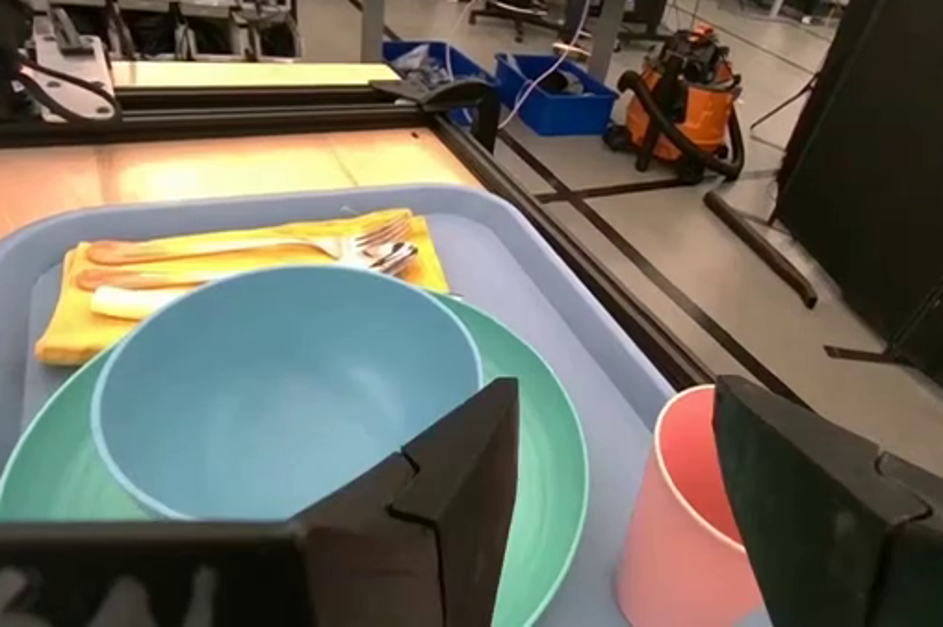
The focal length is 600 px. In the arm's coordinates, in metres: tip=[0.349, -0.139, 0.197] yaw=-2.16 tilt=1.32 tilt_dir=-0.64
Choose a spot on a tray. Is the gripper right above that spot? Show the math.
Tray: at (505, 271)
Going straight down, the gripper lands: below the image
Error right in the image ≈ -0.015 m
Error up in the image ≈ 0.328 m
Image right, in the arm's axes = (cos(yaw), sin(yaw)) = (cos(-2.16), sin(-2.16)) = (-0.556, -0.831)
Image up, in the arm's axes = (-sin(yaw), cos(yaw)) = (0.831, -0.556)
Move = error right × image right + error up × image up = -0.015 × (-0.556, -0.831) + 0.328 × (0.831, -0.556) = (0.281, -0.170) m
New position = tip + move = (0.349, -0.139) + (0.281, -0.170) = (0.630, -0.309) m
Length of the move = √(0.281² + (-0.170)²) = 0.328 m
Lined up (within 0.02 m)? 0.328 ≥ 0.02, so no
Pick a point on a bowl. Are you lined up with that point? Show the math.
Bowl: at (279, 379)
Going straight down, the gripper lands: below the image
Error right in the image ≈ -0.123 m
Error up in the image ≈ 0.143 m
Image right, in the arm's axes = (cos(yaw), sin(yaw)) = (cos(-2.16), sin(-2.16)) = (-0.556, -0.831)
Image up, in the arm's axes = (-sin(yaw), cos(yaw)) = (0.831, -0.556)
Move = error right × image right + error up × image up = -0.123 × (-0.556, -0.831) + 0.143 × (0.831, -0.556) = (0.187, 0.023) m
New position = tip + move = (0.349, -0.139) + (0.187, 0.023) = (0.536, -0.116) m
Length of the move = √(0.187² + 0.023²) = 0.188 m
Lined up (within 0.02 m)? 0.188 ≥ 0.02, so no
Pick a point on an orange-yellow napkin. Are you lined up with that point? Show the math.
Orange-yellow napkin: at (80, 332)
Going straight down, the gripper lands: below the image
Error right in the image ≈ -0.240 m
Error up in the image ≈ 0.173 m
Image right, in the arm's axes = (cos(yaw), sin(yaw)) = (cos(-2.16), sin(-2.16)) = (-0.556, -0.831)
Image up, in the arm's axes = (-sin(yaw), cos(yaw)) = (0.831, -0.556)
Move = error right × image right + error up × image up = -0.240 × (-0.556, -0.831) + 0.173 × (0.831, -0.556) = (0.277, 0.103) m
New position = tip + move = (0.349, -0.139) + (0.277, 0.103) = (0.626, -0.036) m
Length of the move = √(0.277² + 0.103²) = 0.296 m
Lined up (within 0.02 m)? 0.296 ≥ 0.02, so no
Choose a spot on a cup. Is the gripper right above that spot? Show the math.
Cup: at (684, 574)
Going straight down, the gripper lands: below the image
Error right in the image ≈ 0.065 m
Error up in the image ≈ 0.047 m
Image right, in the arm's axes = (cos(yaw), sin(yaw)) = (cos(-2.16), sin(-2.16)) = (-0.556, -0.831)
Image up, in the arm's axes = (-sin(yaw), cos(yaw)) = (0.831, -0.556)
Move = error right × image right + error up × image up = 0.065 × (-0.556, -0.831) + 0.047 × (0.831, -0.556) = (0.003, -0.080) m
New position = tip + move = (0.349, -0.139) + (0.003, -0.080) = (0.352, -0.219) m
Length of the move = √(0.003² + (-0.080)²) = 0.080 m
Lined up (within 0.02 m)? 0.080 ≥ 0.02, so no
